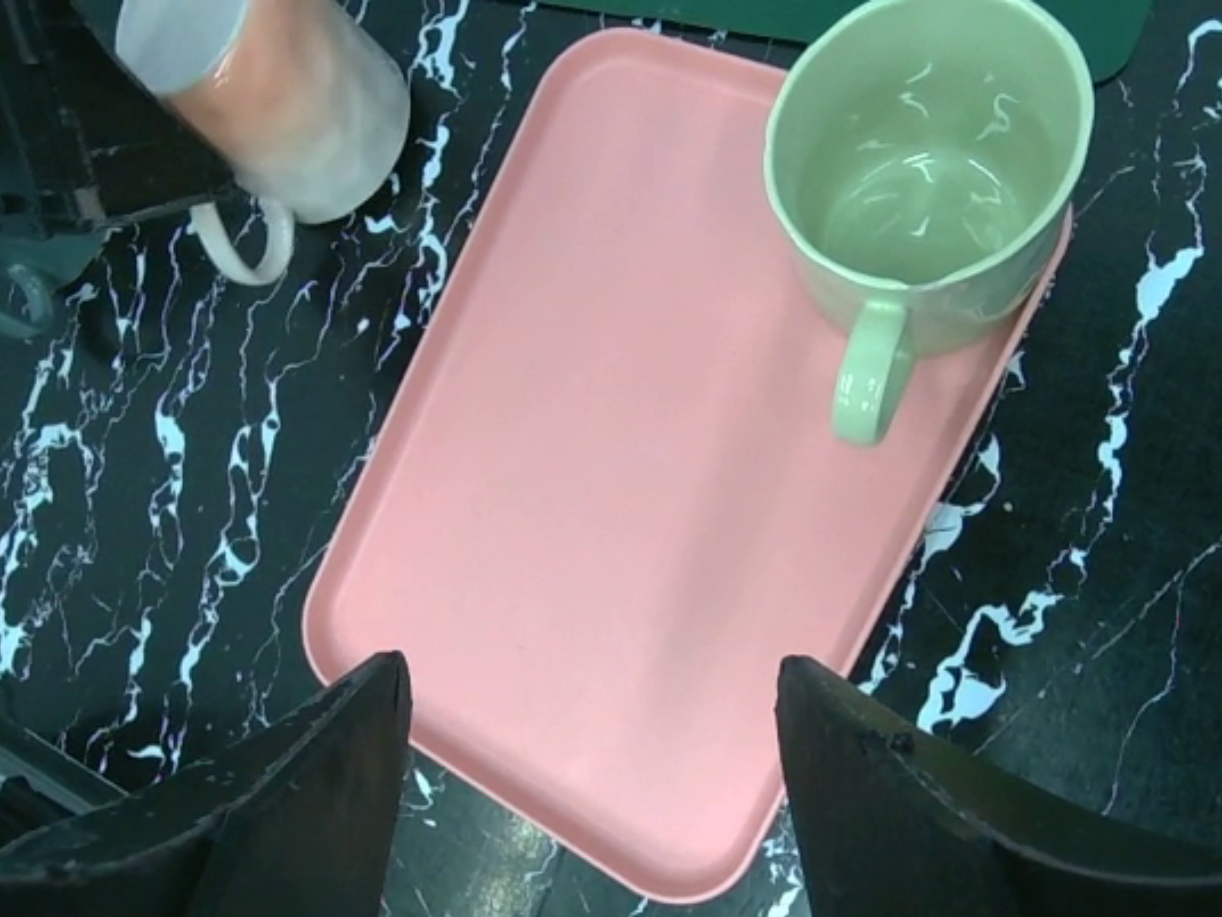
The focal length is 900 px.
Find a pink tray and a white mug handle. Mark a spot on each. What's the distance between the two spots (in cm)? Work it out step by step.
Pink tray: at (609, 512), depth ≈ 36.1 cm
White mug handle: at (215, 240), depth ≈ 37.1 cm
Offset in the image plane ≈ 20.1 cm
Depth offset = 37.1 - 36.1 = 1.0 cm
Distance = √(offset in the image plane² + depth offset²) = √(20.1² + 1.0²) = 20.1 cm
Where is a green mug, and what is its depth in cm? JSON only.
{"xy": [935, 119], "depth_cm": 29.3}
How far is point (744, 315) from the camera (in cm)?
34.8
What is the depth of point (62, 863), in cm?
6.7
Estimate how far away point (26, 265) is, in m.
0.453
